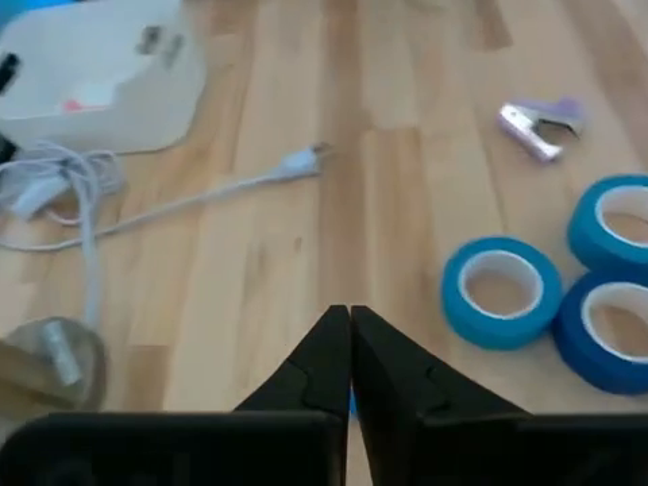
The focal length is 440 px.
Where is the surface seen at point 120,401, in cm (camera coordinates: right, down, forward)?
(-13.0, 10.1, 27.3)

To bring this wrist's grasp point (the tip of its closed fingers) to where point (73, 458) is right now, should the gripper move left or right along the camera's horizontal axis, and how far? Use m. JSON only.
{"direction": "left", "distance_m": 0.027}

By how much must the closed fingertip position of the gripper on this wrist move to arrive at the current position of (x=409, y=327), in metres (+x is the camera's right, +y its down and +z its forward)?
(0.045, 0.031, 0.155)

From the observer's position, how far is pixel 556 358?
0.784 ft

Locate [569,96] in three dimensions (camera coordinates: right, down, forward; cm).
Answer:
(18.8, -11.3, 34.0)

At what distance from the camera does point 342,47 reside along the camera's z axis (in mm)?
430

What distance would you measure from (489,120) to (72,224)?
35.4 cm

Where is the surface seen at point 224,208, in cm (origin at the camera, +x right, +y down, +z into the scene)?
(-7.9, -2.7, 34.5)

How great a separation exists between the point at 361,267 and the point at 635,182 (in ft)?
0.558

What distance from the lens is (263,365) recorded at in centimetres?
26.9

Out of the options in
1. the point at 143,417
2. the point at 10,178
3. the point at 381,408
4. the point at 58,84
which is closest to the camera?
the point at 143,417

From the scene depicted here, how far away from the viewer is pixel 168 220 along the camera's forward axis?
350 mm

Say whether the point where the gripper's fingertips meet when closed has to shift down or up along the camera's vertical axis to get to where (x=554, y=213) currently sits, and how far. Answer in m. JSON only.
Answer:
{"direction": "up", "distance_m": 0.039}

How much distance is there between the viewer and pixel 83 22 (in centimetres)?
43.0

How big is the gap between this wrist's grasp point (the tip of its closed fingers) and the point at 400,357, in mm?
34

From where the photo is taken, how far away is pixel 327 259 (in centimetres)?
30.2

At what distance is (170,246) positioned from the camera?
0.335 metres

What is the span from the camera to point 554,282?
9.32 inches

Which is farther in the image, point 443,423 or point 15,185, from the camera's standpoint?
point 15,185

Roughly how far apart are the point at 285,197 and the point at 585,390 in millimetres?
228

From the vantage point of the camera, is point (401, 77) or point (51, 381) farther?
point (401, 77)

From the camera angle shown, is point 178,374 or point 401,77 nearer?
point 178,374

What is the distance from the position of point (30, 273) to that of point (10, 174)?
0.093 metres

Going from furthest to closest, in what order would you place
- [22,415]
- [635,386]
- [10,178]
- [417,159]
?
[10,178], [417,159], [22,415], [635,386]

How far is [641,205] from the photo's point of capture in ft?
0.878

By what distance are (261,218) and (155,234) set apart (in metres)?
0.088

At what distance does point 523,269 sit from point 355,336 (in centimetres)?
19.3
